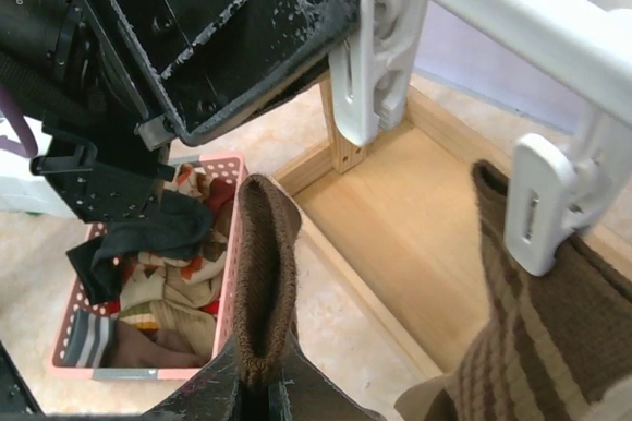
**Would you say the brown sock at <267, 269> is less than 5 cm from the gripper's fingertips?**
yes

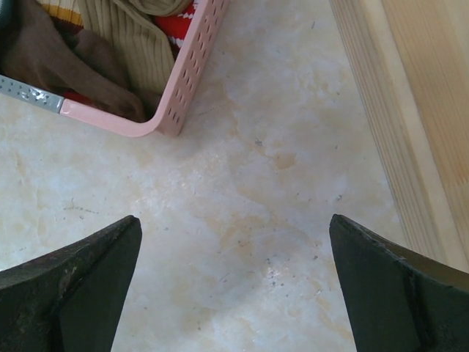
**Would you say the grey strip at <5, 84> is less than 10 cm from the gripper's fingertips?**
no

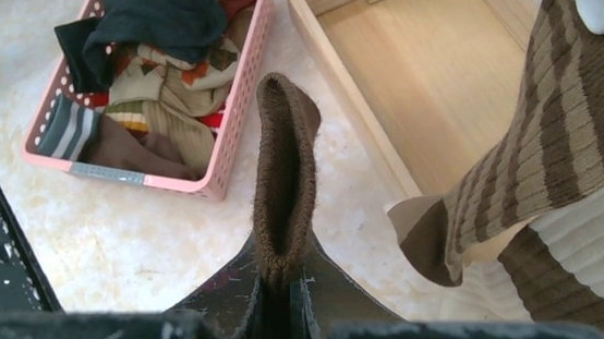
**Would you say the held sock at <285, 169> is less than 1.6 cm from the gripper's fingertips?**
no

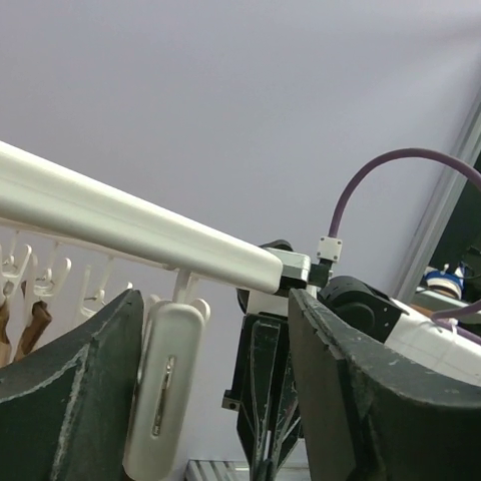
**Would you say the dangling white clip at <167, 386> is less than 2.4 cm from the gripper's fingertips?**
no

